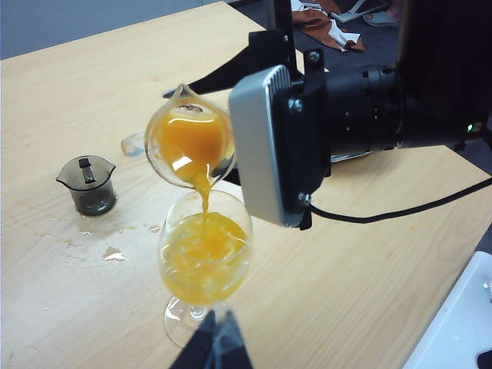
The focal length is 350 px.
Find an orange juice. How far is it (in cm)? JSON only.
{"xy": [204, 264], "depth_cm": 26.5}
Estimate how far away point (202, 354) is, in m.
0.080
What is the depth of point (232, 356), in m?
0.079
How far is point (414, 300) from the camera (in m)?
0.468
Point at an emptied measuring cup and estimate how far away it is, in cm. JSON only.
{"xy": [86, 174], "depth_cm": 46.9}
